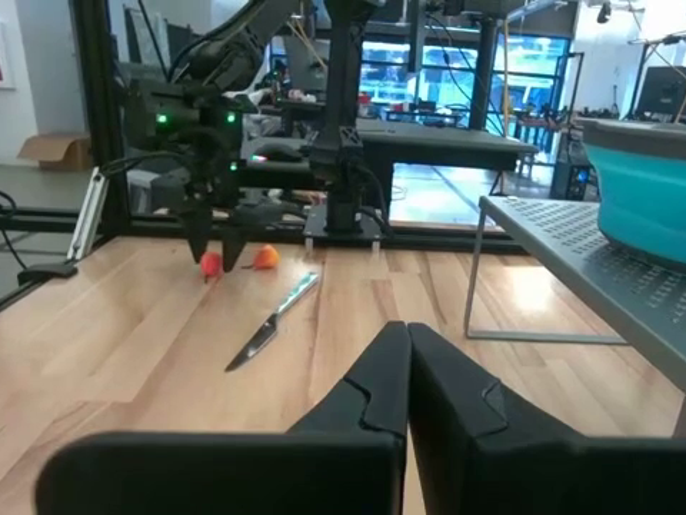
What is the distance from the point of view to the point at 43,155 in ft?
13.480

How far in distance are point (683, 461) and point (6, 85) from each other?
514.0cm

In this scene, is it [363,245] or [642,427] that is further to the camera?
[363,245]

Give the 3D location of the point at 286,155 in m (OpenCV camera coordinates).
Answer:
(-0.138, -0.254, 1.165)

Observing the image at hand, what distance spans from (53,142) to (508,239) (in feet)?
14.493

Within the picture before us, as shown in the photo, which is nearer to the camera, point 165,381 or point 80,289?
point 165,381

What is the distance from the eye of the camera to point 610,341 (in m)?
0.501

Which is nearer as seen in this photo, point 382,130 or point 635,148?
point 635,148

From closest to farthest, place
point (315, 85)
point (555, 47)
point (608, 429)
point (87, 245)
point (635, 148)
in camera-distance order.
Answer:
point (635, 148)
point (608, 429)
point (87, 245)
point (315, 85)
point (555, 47)

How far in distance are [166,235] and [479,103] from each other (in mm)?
1082

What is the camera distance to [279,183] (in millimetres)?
1111

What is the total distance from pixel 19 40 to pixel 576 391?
499.7 cm

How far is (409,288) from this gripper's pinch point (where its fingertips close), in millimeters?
517

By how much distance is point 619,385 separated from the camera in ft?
1.388

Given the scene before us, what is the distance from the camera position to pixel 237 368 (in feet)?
1.405

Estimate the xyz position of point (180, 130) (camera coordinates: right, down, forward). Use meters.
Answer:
(-0.181, -0.142, 0.531)

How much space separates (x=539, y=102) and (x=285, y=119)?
272.7 centimetres

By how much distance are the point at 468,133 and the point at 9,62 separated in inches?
170.73

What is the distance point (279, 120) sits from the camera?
11.531 feet

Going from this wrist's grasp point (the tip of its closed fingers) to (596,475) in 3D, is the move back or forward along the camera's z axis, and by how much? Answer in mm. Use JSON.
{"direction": "back", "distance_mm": 76}

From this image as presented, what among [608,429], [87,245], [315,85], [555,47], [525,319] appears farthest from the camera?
[555,47]

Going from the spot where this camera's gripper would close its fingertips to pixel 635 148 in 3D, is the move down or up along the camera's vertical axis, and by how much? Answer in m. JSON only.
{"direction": "up", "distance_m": 0.079}

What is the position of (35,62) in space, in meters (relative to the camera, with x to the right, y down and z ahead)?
(-2.663, -1.695, 4.160)

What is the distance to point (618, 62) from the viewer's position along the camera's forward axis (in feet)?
14.348

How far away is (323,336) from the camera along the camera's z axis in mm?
487

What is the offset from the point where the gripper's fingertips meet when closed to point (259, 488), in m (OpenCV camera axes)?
(-0.023, -0.002, -0.074)

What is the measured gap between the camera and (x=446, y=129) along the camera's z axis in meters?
1.389
